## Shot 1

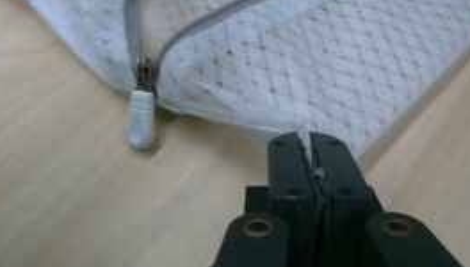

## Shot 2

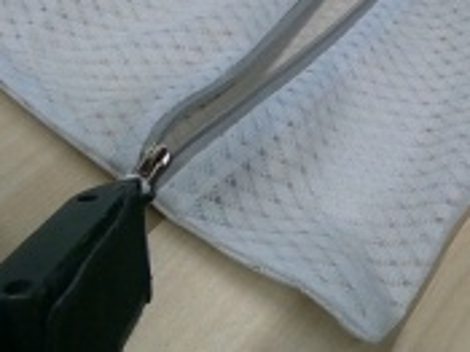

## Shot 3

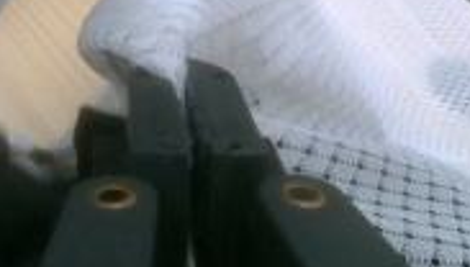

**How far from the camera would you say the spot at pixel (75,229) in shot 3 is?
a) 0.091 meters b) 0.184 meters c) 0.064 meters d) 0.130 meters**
c) 0.064 meters

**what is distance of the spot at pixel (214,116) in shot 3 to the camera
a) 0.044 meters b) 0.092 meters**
b) 0.092 meters

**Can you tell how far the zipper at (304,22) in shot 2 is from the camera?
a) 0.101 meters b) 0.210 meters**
b) 0.210 meters

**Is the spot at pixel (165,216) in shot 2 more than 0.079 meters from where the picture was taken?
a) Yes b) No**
a) Yes

